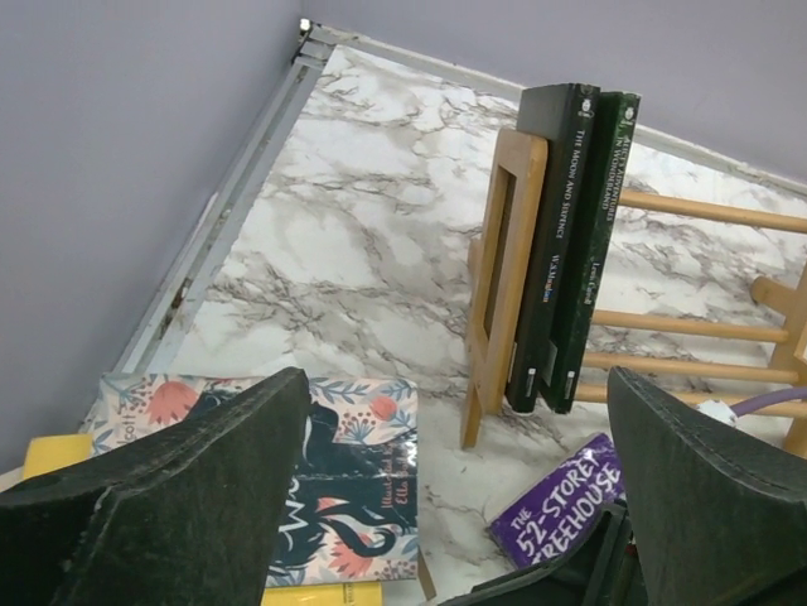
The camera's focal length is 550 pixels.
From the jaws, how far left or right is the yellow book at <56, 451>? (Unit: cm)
27 centimetres to the left
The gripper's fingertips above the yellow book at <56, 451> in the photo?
yes
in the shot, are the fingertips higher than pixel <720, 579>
yes
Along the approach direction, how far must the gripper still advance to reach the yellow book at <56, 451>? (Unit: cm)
7 centimetres
